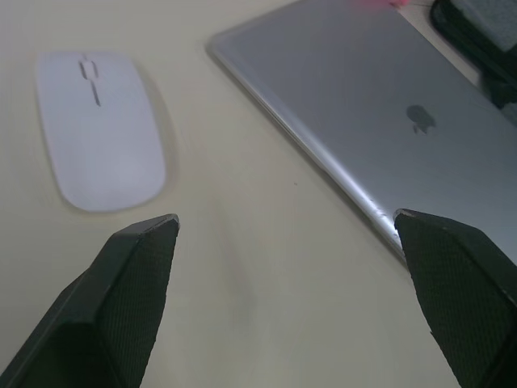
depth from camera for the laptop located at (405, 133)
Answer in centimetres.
About 26.6 centimetres from the camera.
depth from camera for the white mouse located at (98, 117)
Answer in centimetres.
About 19.7 centimetres from the camera.
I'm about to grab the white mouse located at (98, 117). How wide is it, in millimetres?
Somewhere near 63 millimetres.
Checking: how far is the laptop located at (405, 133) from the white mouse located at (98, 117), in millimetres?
Best guess: 234 millimetres.
